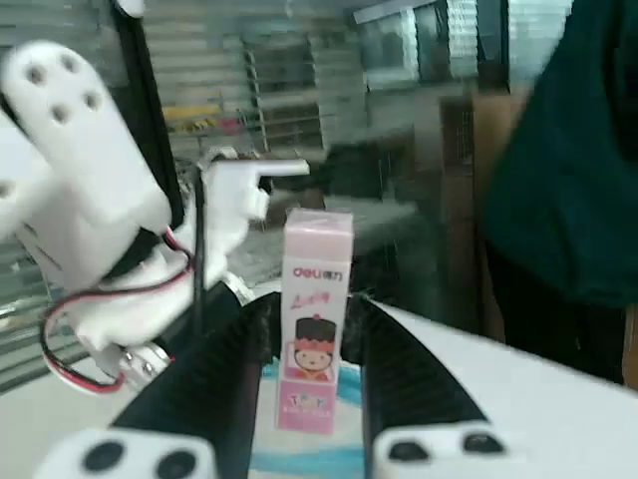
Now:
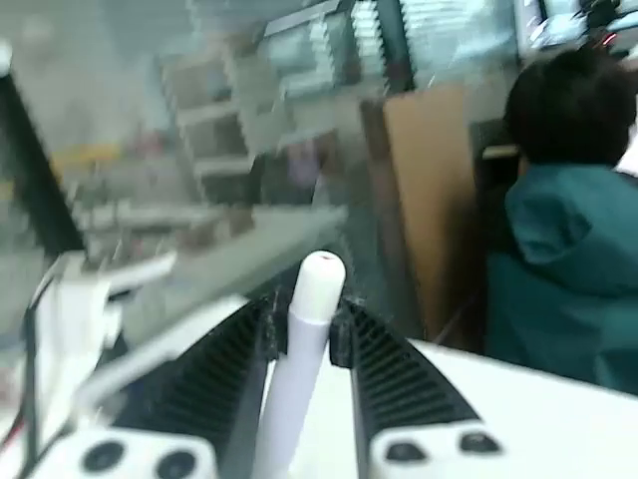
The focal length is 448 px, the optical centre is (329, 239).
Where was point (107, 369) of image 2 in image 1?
hidden
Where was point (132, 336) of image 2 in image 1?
hidden
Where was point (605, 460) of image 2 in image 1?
out of view
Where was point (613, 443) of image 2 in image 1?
out of view
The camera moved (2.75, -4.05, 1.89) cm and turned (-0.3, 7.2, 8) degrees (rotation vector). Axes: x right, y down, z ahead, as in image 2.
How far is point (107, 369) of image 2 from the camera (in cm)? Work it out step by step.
In image 1: hidden, so can't triangulate
Estimated depth ≈ 66.7 cm
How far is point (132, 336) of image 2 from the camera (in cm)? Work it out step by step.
In image 1: hidden, so can't triangulate
Estimated depth ≈ 76.8 cm
